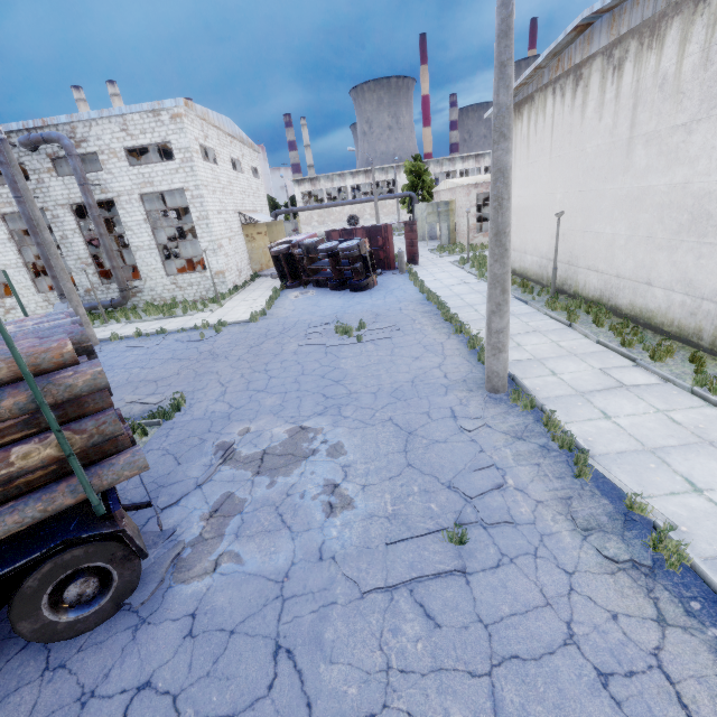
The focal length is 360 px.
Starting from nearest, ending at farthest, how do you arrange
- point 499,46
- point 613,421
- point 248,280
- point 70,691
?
1. point 70,691
2. point 499,46
3. point 613,421
4. point 248,280

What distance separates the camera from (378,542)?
16.9 ft

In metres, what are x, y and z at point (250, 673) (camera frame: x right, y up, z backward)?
(-1.16, -3.39, -3.86)

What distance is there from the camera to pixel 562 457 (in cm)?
625

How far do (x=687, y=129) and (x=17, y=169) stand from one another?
22121 mm

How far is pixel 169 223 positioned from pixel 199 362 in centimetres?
6064

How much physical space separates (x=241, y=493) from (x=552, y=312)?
1221 cm

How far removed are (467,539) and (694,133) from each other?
10.8m

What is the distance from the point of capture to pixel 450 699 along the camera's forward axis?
3445 millimetres

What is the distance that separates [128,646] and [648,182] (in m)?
14.9

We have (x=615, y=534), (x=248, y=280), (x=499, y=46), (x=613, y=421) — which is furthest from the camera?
(x=248, y=280)

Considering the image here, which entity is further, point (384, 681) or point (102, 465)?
point (102, 465)

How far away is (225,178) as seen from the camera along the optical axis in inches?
1057

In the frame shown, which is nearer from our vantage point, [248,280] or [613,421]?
[613,421]

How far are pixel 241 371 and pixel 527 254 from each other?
14614mm

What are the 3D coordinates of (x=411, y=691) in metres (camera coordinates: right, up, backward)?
(0.53, -3.29, -3.54)

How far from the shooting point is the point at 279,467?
22.9 feet

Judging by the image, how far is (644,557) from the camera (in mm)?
4383

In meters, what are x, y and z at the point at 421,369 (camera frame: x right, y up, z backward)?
(1.80, -0.30, -10.20)

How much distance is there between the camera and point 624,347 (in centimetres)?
980

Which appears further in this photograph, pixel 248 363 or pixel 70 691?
pixel 248 363

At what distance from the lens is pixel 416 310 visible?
15.6 m

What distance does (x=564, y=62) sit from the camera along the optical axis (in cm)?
1302
